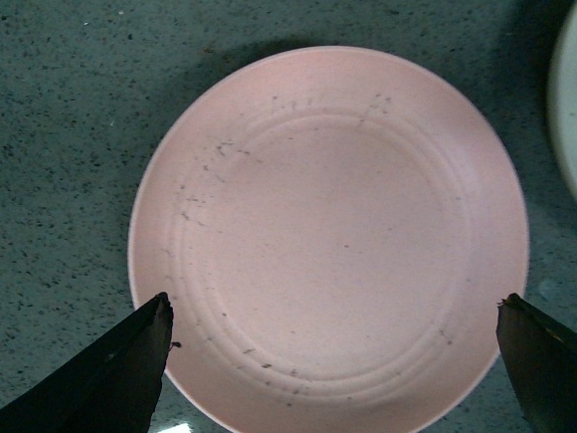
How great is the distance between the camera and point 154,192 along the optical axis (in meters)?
0.209

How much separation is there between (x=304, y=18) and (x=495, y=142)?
5.31 inches

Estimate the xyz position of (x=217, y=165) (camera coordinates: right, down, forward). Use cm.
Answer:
(-4.1, -2.9, 23.2)

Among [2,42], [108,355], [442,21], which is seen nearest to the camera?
[108,355]

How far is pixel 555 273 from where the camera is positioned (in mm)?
258

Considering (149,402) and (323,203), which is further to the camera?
(323,203)

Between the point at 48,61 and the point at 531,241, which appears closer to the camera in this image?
the point at 48,61

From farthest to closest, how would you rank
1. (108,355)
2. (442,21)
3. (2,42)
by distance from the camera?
(442,21), (2,42), (108,355)

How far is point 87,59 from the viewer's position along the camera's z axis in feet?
0.751

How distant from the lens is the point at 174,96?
234 mm

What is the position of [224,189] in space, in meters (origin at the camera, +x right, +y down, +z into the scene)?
(-0.037, -0.016, 0.235)

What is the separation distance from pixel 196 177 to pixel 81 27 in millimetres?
107

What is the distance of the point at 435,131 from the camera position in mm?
235

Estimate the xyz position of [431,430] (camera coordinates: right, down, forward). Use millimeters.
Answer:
(91, 136, 246)

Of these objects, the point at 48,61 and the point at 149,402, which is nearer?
the point at 149,402

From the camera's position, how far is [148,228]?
21.1 cm

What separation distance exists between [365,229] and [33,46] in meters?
0.216

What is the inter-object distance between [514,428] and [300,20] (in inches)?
11.56

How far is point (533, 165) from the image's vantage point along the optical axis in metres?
0.257

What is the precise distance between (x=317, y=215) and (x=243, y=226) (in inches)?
1.77

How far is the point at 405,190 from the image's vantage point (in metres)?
0.243

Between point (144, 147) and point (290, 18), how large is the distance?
117 mm

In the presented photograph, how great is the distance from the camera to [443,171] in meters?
0.241
